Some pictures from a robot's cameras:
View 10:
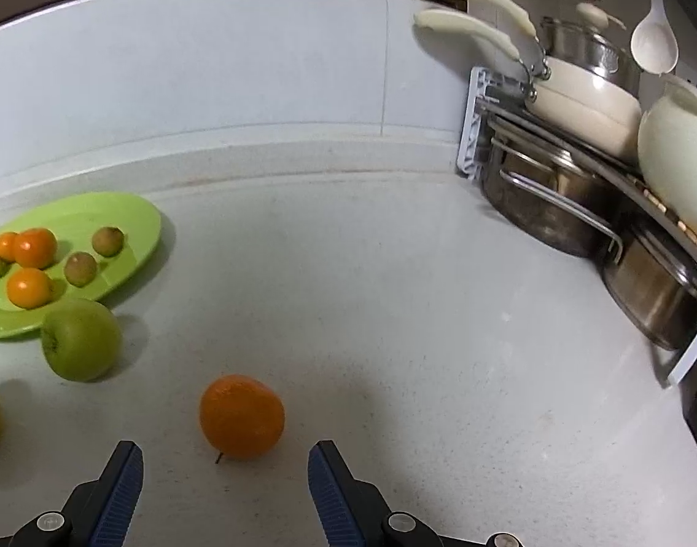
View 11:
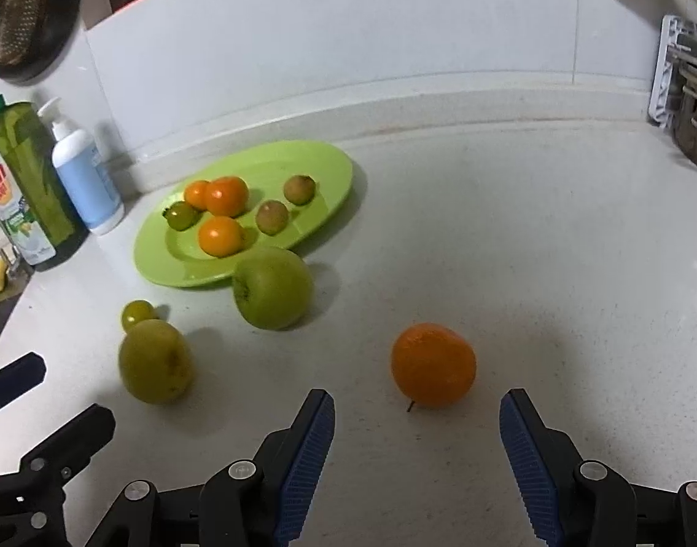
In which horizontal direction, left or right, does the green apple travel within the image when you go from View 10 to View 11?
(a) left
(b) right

(b)

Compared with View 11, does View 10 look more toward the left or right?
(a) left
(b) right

(b)

